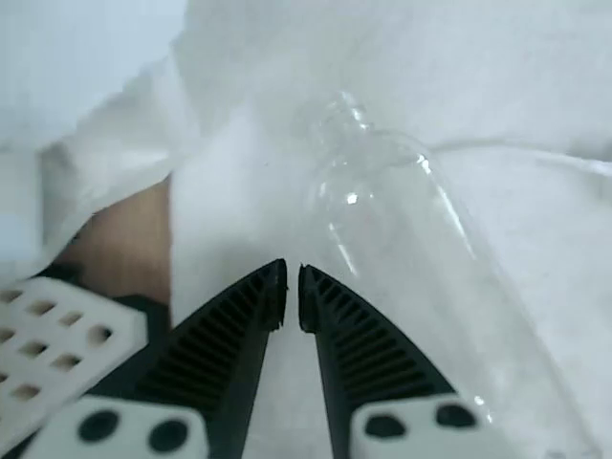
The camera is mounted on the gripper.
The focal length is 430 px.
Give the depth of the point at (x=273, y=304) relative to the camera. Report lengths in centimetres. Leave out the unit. 12.5
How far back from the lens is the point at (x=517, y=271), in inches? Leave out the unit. 6.1
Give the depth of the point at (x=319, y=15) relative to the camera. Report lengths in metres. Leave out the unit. 0.178
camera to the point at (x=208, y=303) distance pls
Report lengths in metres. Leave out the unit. 0.112
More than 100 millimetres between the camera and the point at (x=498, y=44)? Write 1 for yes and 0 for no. 1
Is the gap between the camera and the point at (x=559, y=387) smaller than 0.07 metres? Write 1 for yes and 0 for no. 0
